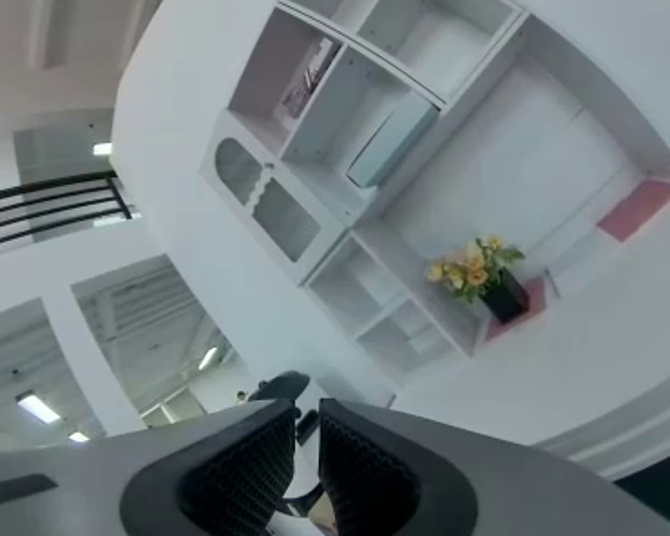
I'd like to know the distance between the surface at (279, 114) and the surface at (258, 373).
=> 65.9 inches.
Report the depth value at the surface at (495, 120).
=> 28.5 inches.
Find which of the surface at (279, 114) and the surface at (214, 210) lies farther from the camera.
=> The surface at (214, 210).
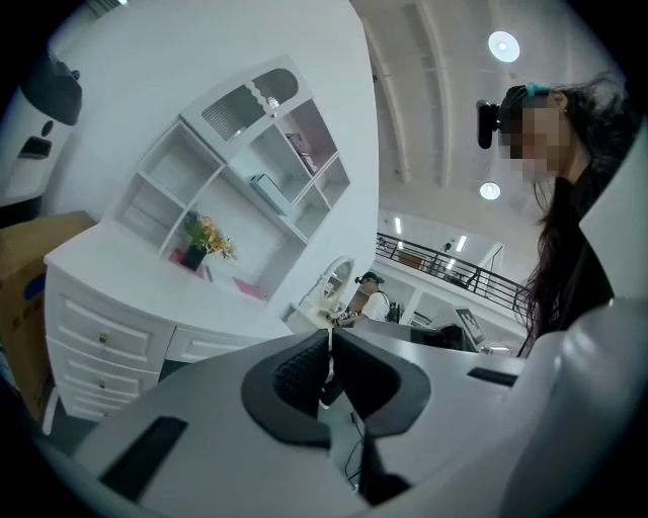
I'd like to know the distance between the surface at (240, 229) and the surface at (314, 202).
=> 23.9 inches.
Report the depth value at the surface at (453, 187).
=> 174.5 inches.
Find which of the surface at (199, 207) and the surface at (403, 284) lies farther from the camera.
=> The surface at (403, 284).
